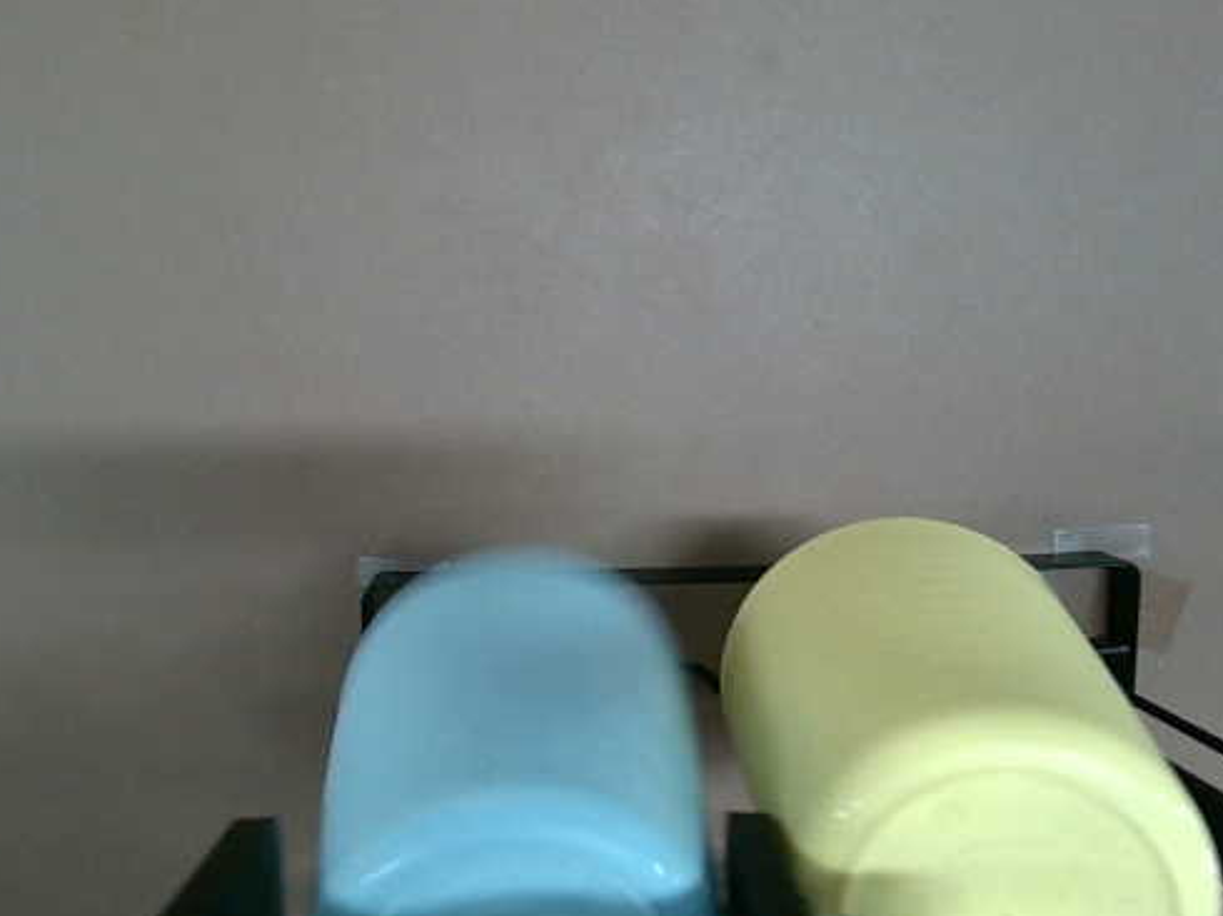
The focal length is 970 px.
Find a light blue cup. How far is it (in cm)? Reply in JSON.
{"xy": [510, 824], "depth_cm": 12.7}
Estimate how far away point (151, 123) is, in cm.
25.7
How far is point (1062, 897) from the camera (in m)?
0.135
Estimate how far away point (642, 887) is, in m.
0.128
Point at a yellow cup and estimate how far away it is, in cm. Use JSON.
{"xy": [959, 750], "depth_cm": 13.4}
